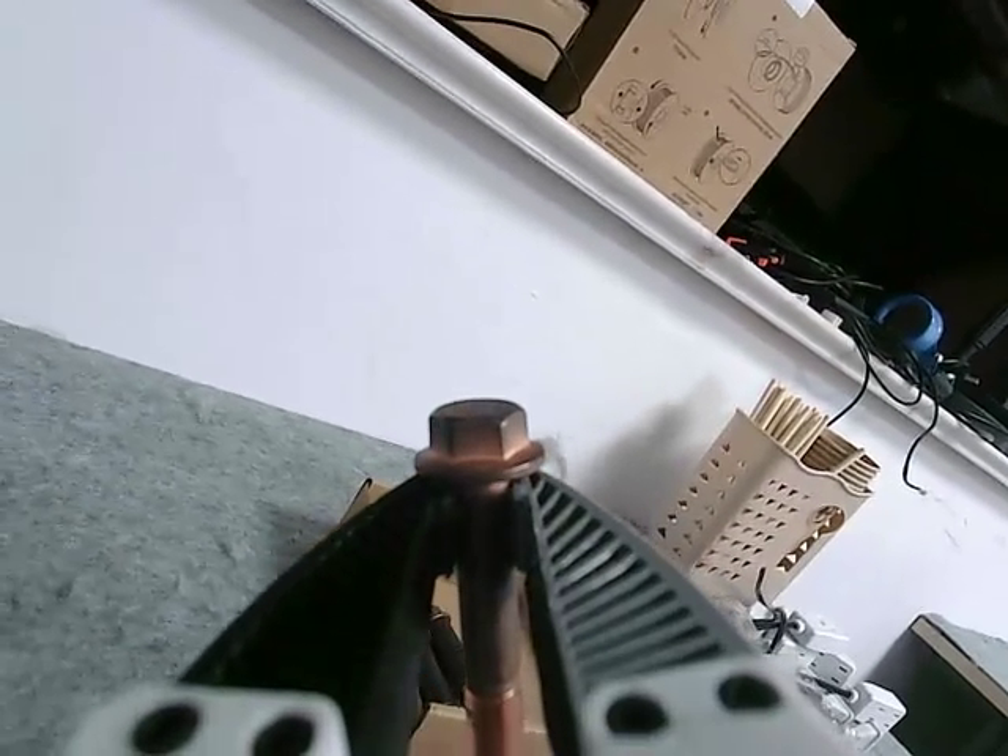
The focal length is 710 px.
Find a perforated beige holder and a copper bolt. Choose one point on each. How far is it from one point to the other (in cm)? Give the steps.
Perforated beige holder: at (764, 495), depth ≈ 55.6 cm
Copper bolt: at (479, 544), depth ≈ 11.4 cm
Difference in the image plane ≈ 21.7 cm
Depth difference = 55.6 − 11.4 = 44.2 cm
Distance = √(difference in the image plane² + depth difference²) = √(21.7² + 44.2²) = 49.2 cm
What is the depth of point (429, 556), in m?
0.107
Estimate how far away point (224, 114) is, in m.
0.392
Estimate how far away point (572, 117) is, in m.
0.504
